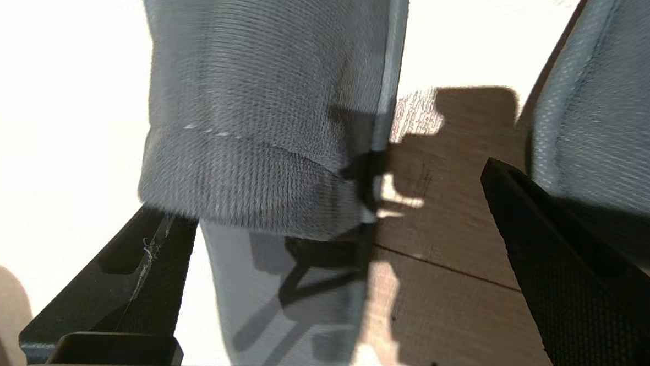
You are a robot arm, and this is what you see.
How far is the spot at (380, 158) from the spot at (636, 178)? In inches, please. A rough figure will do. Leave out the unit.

3

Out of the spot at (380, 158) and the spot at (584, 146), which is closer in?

spot at (584, 146)

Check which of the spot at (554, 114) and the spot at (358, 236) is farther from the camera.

spot at (358, 236)

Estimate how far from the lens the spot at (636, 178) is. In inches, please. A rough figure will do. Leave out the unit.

4

